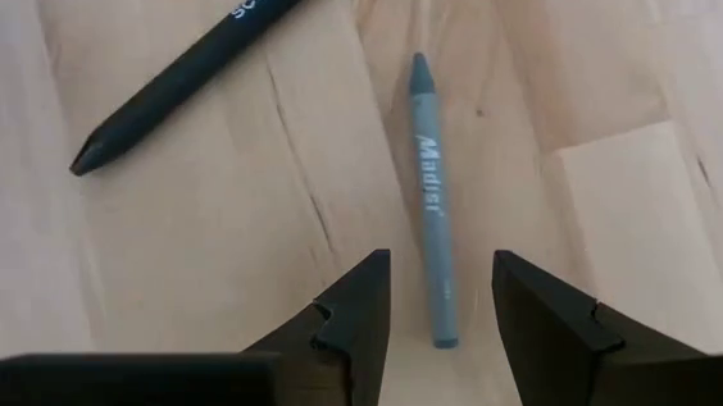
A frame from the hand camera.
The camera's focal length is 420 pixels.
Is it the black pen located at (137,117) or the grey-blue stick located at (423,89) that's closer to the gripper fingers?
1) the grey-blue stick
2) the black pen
1
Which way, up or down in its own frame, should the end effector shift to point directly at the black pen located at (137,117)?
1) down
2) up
2
